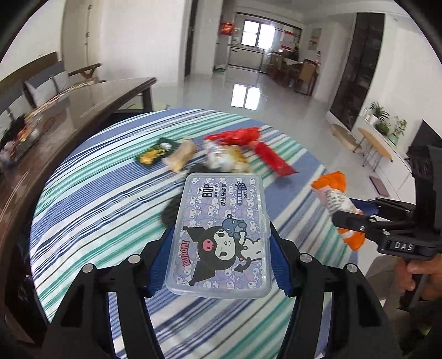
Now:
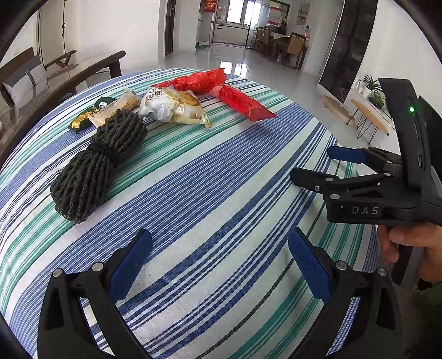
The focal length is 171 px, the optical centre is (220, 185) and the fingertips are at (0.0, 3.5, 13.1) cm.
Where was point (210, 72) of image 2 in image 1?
[249, 130]
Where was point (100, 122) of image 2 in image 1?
[175, 165]
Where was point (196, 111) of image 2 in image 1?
[246, 167]
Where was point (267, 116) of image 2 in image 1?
[292, 172]
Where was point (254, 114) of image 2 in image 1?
[284, 171]
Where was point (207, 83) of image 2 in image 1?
[248, 139]
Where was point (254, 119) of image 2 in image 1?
[283, 175]
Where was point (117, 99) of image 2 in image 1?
[181, 145]
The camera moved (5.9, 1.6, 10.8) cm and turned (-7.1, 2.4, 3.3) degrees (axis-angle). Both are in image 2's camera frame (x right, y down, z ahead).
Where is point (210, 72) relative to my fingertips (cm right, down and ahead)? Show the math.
Match in image 1: (249, 130)
Lens distortion: too large to triangulate
Estimated depth ≈ 23.2 cm
Right of the camera ≈ -1.7 cm
Down from the camera ≈ -18.3 cm
Offset = (right, down, depth) - fingertips = (-1.7, -18.3, 23.2) - (0.0, 3.5, 13.1) = (-1.7, -21.8, 10.1) cm
Is that point where the fingertips would close? no
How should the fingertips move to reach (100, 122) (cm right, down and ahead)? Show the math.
Match in image 1: (175, 165)
Lens distortion: too large to triangulate
Estimated depth ≈ 16.6 cm
Right of the camera ≈ -15.2 cm
Down from the camera ≈ -8.0 cm
Offset = (right, down, depth) - fingertips = (-15.2, -8.0, 16.6) - (0.0, 3.5, 13.1) = (-15.2, -11.5, 3.5) cm
Is that point where the fingertips would close? no
